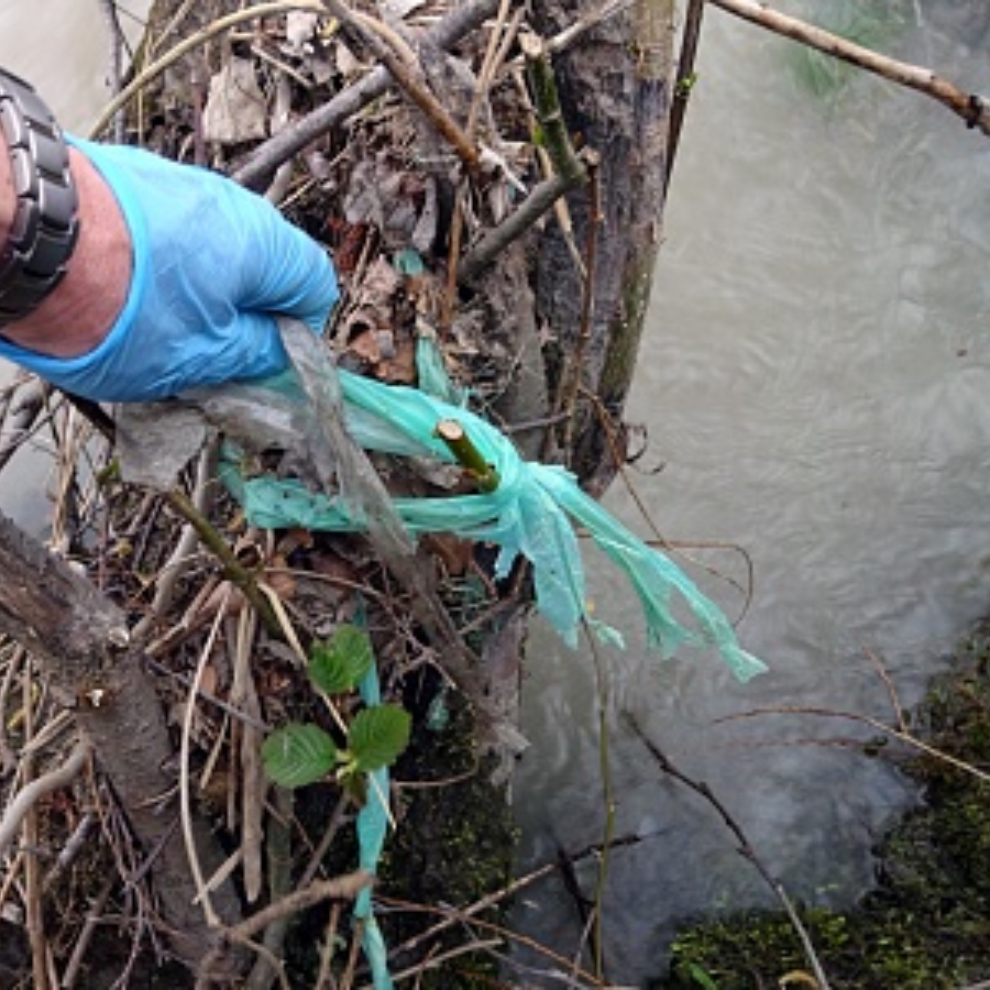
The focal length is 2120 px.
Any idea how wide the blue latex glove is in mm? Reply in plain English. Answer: The breadth of the blue latex glove is about 104 mm.
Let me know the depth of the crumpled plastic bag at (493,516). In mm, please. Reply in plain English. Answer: The distance between the lens and the crumpled plastic bag at (493,516) is 883 mm.
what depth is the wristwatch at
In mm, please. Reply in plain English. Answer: The photo places the wristwatch at a depth of 681 mm.
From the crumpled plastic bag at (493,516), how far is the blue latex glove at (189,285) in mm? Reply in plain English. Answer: The crumpled plastic bag at (493,516) and the blue latex glove at (189,285) sit about 184 mm from each other.
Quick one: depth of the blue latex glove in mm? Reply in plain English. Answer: The camera sees the blue latex glove at a depth of 777 mm.
